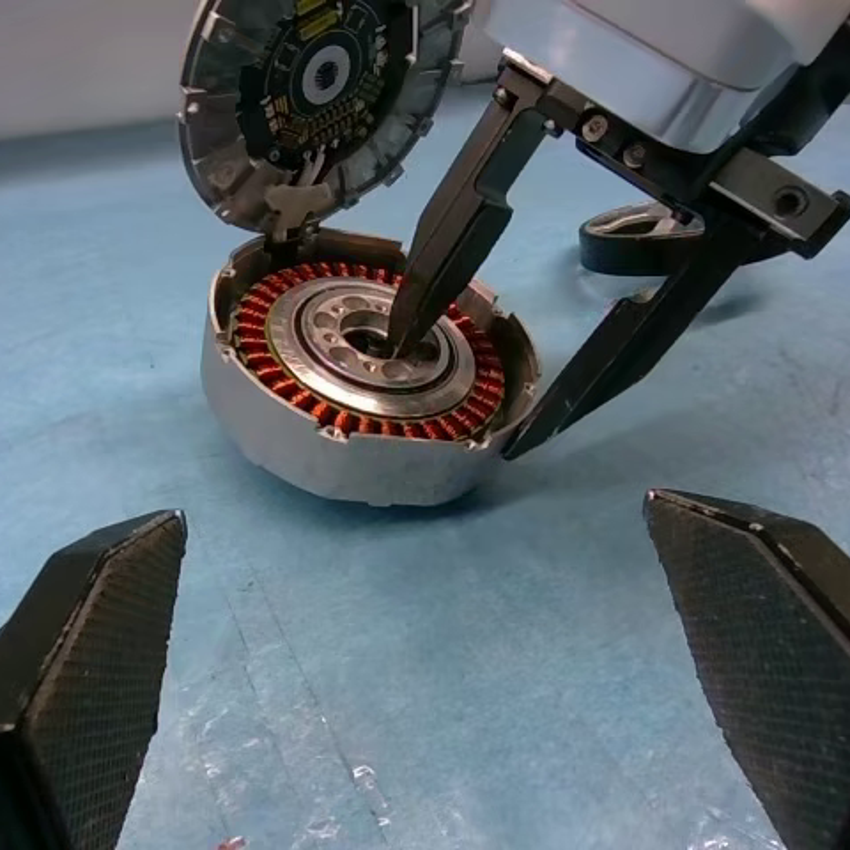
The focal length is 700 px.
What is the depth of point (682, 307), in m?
0.164
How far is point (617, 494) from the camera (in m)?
0.191
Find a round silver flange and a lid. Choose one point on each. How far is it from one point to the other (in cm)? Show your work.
Round silver flange: at (326, 328), depth: about 19.6 cm
Lid: at (310, 96), depth: about 18.1 cm
Offset in the image plane: about 5.9 cm
Depth offset = 19.6 - 18.1 = 1.5 cm
Straight-line distance = sqrt(offset in the image plane^2 + depth offset^2) = sqrt(5.9^2 + 1.5^2) = 6.1 cm
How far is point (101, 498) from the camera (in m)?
0.195
